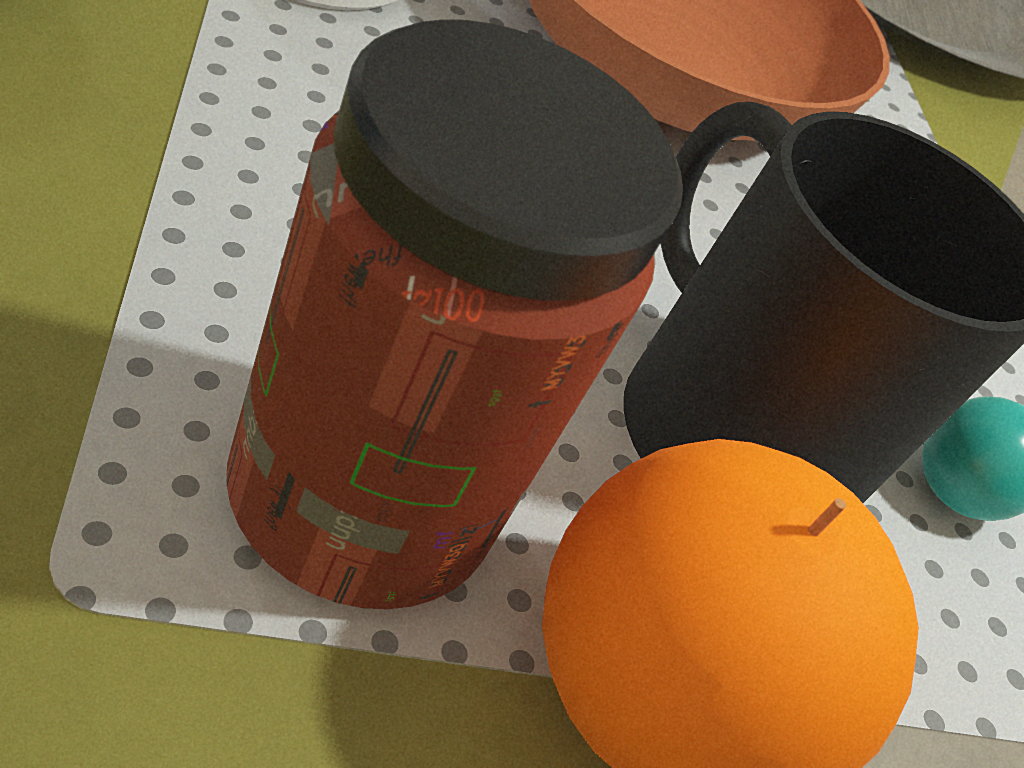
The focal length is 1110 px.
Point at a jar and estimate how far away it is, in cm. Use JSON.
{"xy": [442, 305], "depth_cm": 19.1}
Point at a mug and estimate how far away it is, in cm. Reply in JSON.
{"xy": [818, 312], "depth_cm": 26.9}
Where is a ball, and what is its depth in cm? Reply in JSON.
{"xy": [979, 459], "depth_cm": 34.0}
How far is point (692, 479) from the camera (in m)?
0.23
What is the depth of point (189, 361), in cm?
29.7
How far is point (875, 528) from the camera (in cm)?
24.0
